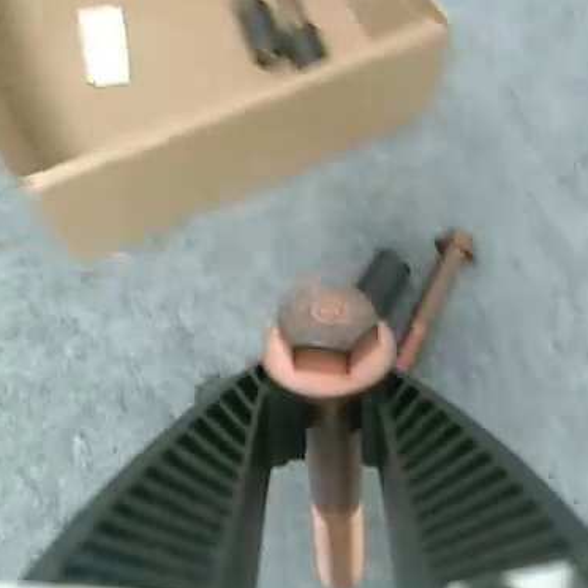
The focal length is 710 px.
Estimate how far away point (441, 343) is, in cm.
32.1
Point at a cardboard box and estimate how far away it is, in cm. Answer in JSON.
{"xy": [231, 157], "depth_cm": 30.8}
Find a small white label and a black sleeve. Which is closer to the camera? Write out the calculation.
Small white label: pixel (105, 45), depth: about 37.2 cm
Black sleeve: pixel (380, 277), depth: about 31.4 cm
Depths: 31.4 < 37.2
Closer to the camera: black sleeve
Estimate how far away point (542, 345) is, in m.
0.32
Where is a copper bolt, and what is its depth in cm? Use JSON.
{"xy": [327, 331], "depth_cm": 10.3}
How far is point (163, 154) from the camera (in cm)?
28.3
